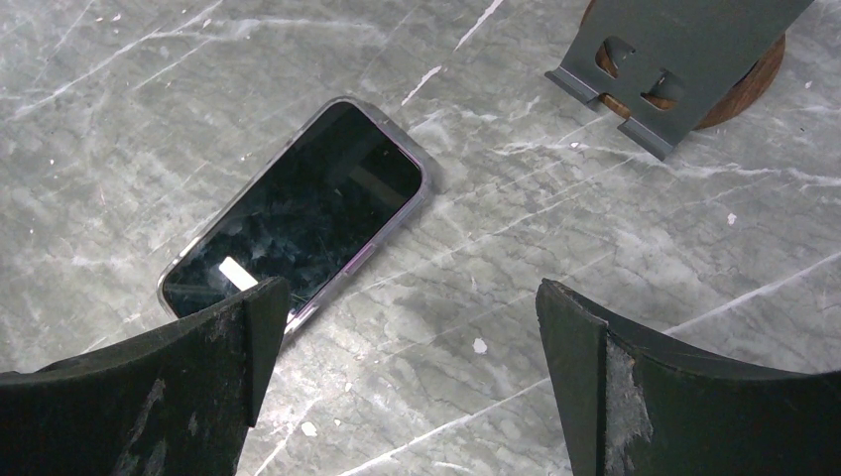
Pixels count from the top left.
(1) Is the gripper positioned left of the phone at <331, 195>? True or false?
Solution: False
(2) Which 3D move takes the phone at <331, 195> to the purple case at <416, 154>, stated as camera left/right, up/down and forward/back distances? (Unit: cm) Positive means right and down and forward.
Solution: [4.3, -2.3, 0.8]
